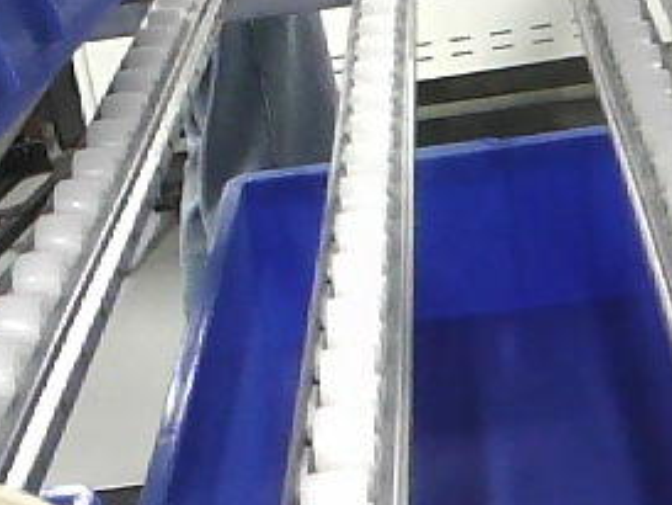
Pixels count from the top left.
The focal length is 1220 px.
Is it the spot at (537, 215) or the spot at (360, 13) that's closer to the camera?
spot at (360, 13)
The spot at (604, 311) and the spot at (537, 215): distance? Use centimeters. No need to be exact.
11
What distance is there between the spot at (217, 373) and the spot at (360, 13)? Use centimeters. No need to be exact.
29
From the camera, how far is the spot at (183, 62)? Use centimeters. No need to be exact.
85
